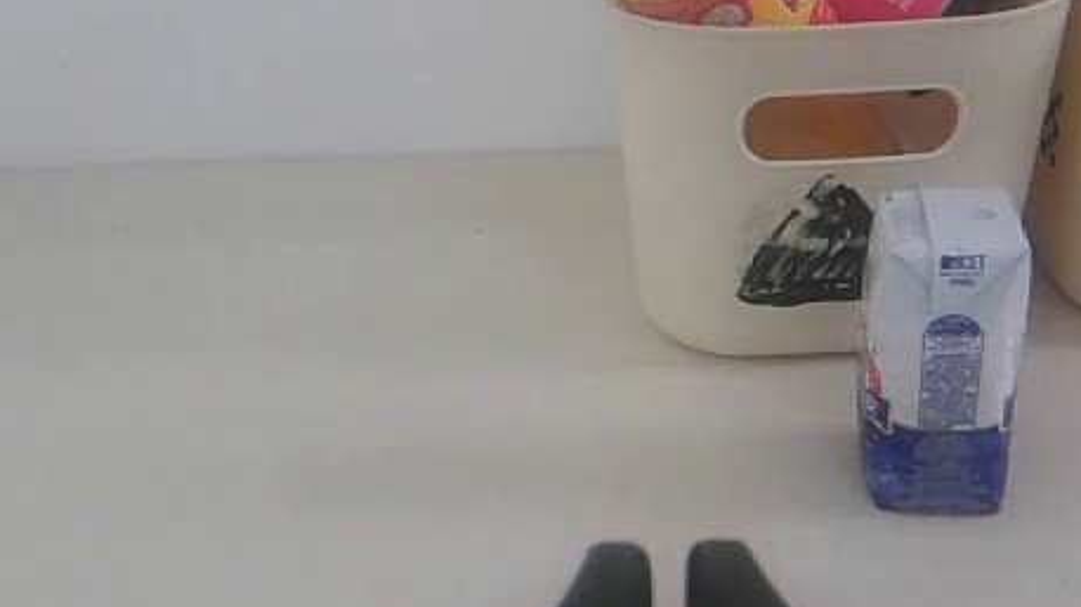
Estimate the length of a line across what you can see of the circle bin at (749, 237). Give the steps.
Actual span: about 18.1 cm
Edges: (633, 230), (1066, 15)
Apparent span = sqrt((1066 - 633)^2 + (230 - 15)^2) = 483 px
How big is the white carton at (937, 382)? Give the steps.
Actual span: about 10.9 cm
Edges: (924, 512), (957, 190)
Apparent span = sqrt((957 - 924)^2 + (512 - 190)^2) = 324 px
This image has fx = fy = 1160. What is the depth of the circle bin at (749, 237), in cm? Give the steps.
Depth = focal length * actual span / apparent span = 1160 * 18.1 / 483 = 43.5 cm
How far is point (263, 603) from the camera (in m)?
0.381
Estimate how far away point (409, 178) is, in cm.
66.7
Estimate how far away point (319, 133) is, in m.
0.685
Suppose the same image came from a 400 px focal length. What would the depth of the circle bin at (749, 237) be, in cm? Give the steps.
Depth = focal length * actual span / apparent span = 400 * 18.1 / 483 = 15.0 cm
